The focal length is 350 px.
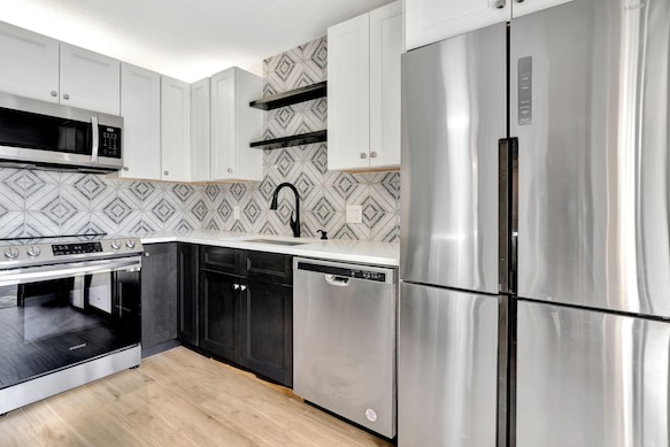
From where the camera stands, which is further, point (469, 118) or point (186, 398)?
point (186, 398)

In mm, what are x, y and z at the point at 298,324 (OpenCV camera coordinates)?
(-220, 596, 2048)

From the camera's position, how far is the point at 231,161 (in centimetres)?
291

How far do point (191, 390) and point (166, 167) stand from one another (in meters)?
1.87

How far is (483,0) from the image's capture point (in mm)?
1380

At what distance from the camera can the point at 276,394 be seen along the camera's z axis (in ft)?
7.28

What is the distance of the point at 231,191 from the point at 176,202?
0.63 m

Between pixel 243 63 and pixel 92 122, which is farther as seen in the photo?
pixel 243 63

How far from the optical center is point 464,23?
1.42m

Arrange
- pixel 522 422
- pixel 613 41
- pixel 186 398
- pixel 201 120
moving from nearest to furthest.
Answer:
pixel 613 41, pixel 522 422, pixel 186 398, pixel 201 120

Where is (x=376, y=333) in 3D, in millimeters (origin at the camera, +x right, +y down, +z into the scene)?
(203, 547, 1736)

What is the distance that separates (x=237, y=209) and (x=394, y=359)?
221 centimetres

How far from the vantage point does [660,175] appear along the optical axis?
107 centimetres

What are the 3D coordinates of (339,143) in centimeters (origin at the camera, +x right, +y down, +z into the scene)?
(3, -52, 223)

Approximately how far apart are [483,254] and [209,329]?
2.10 meters

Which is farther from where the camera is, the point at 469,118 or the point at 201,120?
the point at 201,120

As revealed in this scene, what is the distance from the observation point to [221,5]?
87.4 inches

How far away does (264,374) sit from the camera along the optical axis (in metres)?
2.26

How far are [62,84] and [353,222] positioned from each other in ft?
7.47

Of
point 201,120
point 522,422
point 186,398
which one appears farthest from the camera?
point 201,120

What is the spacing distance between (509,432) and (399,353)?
494 millimetres

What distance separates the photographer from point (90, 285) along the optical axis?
2.27 metres

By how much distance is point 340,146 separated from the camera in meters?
2.22
